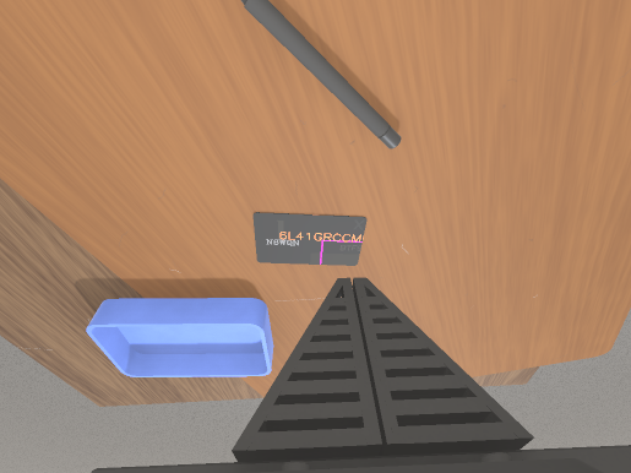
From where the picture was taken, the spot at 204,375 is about 35.2 centimeters away.
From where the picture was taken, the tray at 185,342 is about 35.2 centimeters away.
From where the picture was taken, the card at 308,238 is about 25.2 centimeters away.
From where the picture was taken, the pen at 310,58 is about 15.7 centimeters away.
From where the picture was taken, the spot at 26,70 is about 16.9 centimeters away.
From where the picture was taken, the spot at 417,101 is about 18.1 centimeters away.
